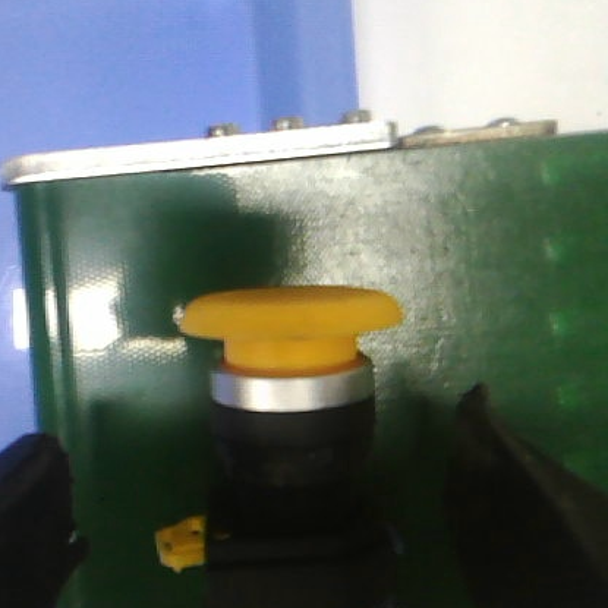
Q1. lateral/vertical alignment correction for the metal end plate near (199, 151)
I need it in inches.
A1. Left 0.4 in and up 2.1 in.

Q2. gap between jaw tips and the button? I need it in inches.
A2. 0.7 in.

Q3. would 3 in of forward travel leave the gripper short of the metal end plate
Answer yes or no.
A3. No.

